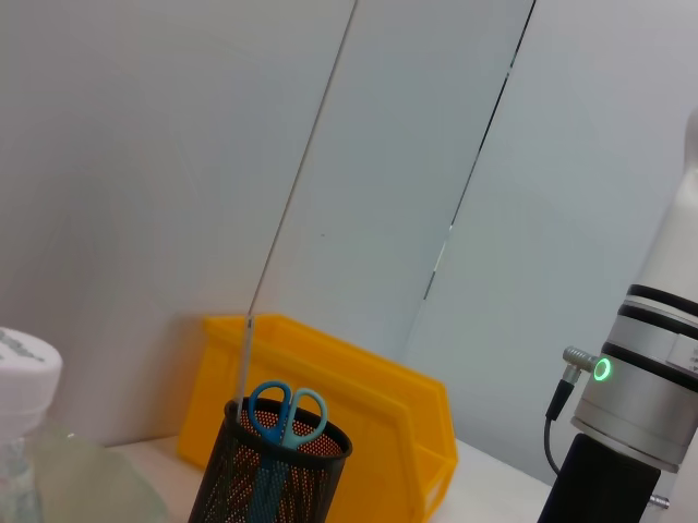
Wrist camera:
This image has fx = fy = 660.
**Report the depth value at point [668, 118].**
approx. 87.1 centimeters

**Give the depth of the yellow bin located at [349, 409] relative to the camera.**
approx. 49.4 centimeters

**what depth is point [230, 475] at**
approx. 37.9 centimeters

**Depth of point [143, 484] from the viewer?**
approx. 38.1 centimeters

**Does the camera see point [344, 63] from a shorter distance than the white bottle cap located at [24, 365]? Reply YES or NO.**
NO

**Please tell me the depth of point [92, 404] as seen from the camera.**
approx. 50.4 centimeters

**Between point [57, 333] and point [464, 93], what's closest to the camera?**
point [57, 333]

